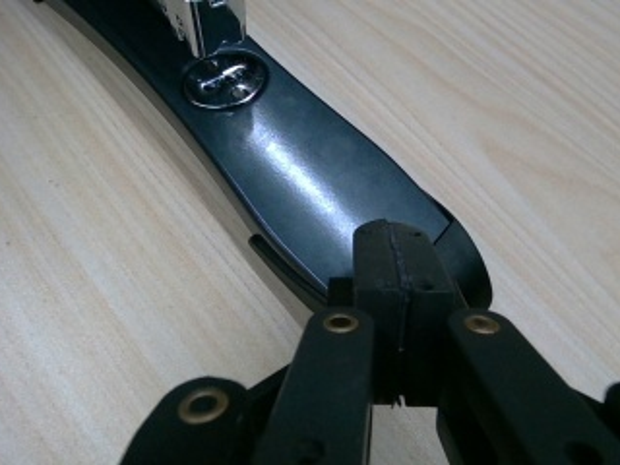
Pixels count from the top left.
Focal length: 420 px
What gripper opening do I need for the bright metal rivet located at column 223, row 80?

Around 2.7 cm across.

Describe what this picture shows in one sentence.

A black gripper with brass-coloured rivets is at the end of a dark, glossy stapler lying on a pale wood-grain surface.

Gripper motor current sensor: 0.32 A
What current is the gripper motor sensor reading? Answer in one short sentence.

The gripper motor current is 0.32 A.

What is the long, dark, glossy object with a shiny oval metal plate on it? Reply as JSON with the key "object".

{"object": "stapler"}

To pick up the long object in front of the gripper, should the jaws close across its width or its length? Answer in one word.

Width

